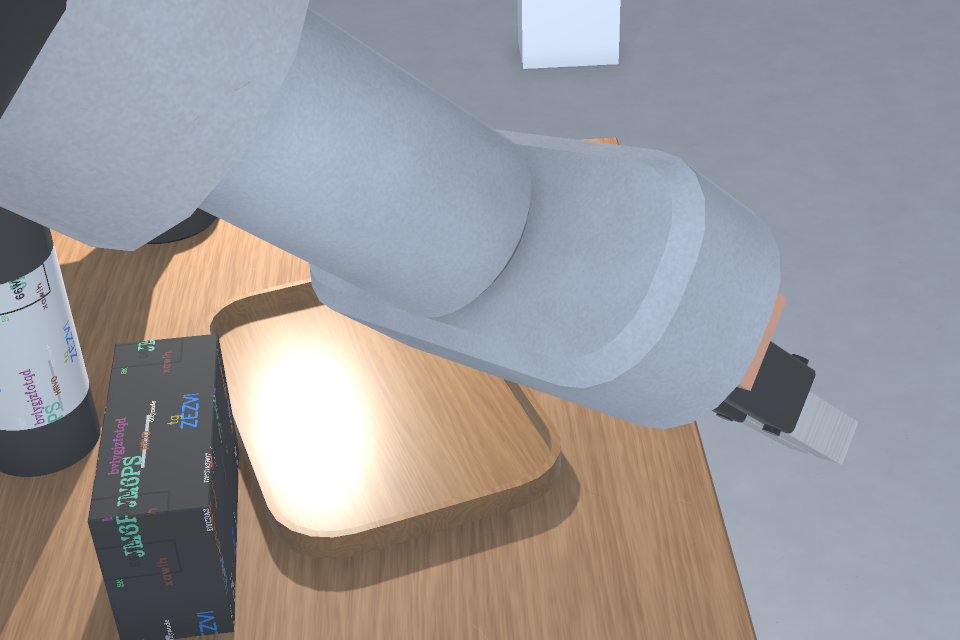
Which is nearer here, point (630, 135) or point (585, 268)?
point (585, 268)

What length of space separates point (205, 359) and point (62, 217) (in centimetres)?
61.4

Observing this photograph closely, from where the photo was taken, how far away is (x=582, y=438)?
2.958 feet

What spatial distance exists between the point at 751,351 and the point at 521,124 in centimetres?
236.6

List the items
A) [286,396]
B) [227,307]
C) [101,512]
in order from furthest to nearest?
[227,307] → [286,396] → [101,512]

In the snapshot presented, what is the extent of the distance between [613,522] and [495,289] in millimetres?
584

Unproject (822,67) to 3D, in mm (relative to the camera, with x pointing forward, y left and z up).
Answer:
(2755, -700, 516)

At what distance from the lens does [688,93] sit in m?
2.678

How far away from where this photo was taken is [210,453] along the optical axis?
0.751m

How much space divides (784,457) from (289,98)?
1.633 m

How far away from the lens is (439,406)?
0.930 metres

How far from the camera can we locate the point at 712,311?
9.81 inches

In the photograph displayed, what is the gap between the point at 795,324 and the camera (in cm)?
203.1

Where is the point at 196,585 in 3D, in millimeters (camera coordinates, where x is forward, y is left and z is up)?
(747, 157, -147)

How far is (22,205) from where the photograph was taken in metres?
0.218

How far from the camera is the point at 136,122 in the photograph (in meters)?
0.203

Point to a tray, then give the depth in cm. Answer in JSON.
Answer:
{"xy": [370, 428], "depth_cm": 91.3}

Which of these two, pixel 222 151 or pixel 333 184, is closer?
pixel 222 151
